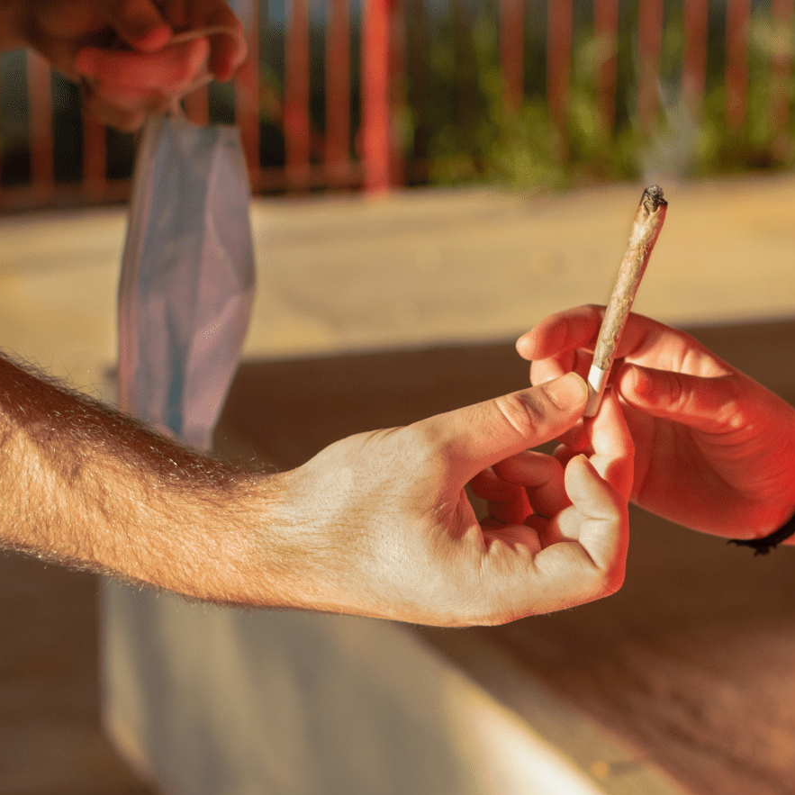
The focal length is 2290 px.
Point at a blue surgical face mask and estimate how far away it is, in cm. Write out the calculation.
Pixel: (184, 277)
Opposite edges: (177, 105), (177, 436)
Apparent size = 436 - 105 = 331 px
Actual size ≈ 16.1 cm
Distance = focal length · actual size / apparent size = 2290 · 16.1 / 331 = 111.4 cm
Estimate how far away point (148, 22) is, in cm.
103.6
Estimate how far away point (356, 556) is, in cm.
75.3
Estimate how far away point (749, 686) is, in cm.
132.1
